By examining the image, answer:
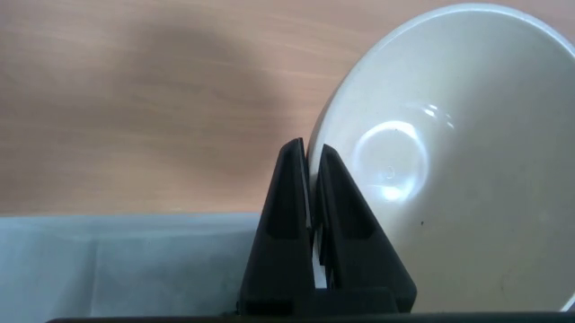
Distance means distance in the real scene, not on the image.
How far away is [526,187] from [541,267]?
0.041 meters

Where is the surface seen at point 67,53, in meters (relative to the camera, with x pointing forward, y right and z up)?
(0.221, -0.167, 0.086)

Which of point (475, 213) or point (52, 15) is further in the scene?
point (52, 15)

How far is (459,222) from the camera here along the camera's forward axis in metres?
0.172

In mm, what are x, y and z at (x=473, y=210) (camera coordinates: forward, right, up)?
(171, 110, -26)

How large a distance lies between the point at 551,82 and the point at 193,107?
23.6cm

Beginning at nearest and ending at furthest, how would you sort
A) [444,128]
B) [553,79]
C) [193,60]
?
[553,79], [444,128], [193,60]

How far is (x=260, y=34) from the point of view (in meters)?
0.279

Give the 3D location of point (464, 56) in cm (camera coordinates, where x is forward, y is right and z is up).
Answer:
(14.2, 8.7, 5.4)

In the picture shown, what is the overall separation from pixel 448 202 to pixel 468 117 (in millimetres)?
52

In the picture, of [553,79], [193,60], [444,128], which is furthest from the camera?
[193,60]

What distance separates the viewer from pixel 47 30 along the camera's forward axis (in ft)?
0.710

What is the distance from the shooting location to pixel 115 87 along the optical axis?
232mm

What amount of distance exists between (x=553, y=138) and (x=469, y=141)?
0.124 feet

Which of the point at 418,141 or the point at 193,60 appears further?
the point at 193,60

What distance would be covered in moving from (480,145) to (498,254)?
0.061 metres

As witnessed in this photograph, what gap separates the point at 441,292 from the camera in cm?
15.7

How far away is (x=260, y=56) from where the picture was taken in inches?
10.94

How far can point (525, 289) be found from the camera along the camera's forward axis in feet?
0.468

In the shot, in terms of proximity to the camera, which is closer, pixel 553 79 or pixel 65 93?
pixel 553 79

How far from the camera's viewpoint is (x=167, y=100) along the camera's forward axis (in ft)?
0.805

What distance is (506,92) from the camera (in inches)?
5.98
